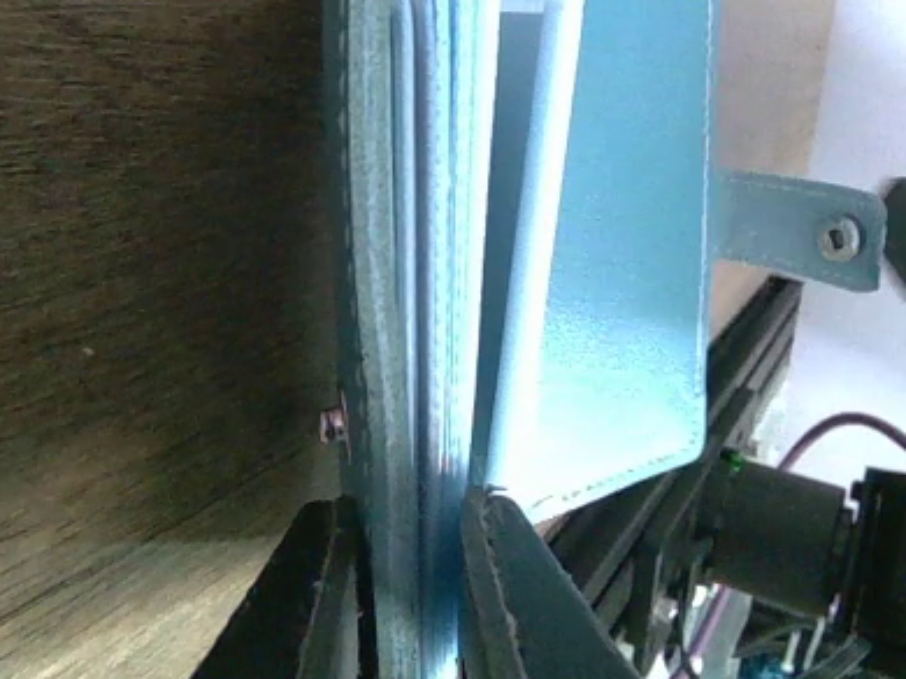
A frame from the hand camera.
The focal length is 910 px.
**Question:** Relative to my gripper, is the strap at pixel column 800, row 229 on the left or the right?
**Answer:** Right, as far as I can tell.

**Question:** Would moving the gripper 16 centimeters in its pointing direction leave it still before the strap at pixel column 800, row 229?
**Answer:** nope

